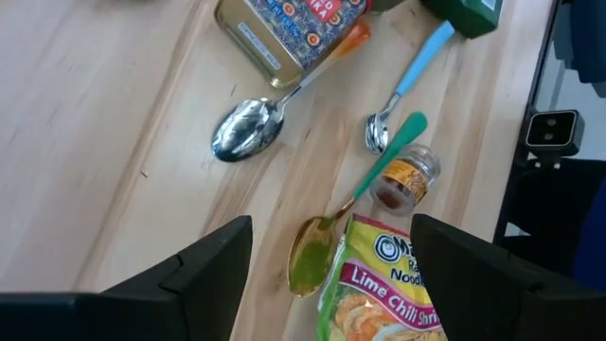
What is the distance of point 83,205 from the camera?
6.84 inches

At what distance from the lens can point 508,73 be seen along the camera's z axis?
361 millimetres

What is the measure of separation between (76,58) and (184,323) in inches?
7.02

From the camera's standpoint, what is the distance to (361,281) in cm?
23.0

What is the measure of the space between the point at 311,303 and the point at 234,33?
207 millimetres

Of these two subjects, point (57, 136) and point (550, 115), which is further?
point (550, 115)

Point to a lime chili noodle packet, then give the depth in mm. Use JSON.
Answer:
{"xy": [388, 289], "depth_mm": 226}

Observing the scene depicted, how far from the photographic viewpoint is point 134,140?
0.606 ft

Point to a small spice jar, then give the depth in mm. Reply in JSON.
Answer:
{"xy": [404, 177], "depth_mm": 239}

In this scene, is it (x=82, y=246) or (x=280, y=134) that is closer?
(x=82, y=246)

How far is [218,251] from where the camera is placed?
0.252 feet

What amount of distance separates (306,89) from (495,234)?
0.942ft

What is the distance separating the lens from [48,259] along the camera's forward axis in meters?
0.167

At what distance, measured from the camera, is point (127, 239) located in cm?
18.5

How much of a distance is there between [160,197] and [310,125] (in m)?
0.118

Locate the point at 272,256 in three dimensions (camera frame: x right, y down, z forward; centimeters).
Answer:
(-2.5, 6.2, 22.8)

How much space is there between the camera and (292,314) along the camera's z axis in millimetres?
237

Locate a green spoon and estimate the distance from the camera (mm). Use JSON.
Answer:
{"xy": [317, 256], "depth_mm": 225}

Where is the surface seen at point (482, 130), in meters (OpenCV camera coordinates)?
(0.197, -0.048, 0.340)
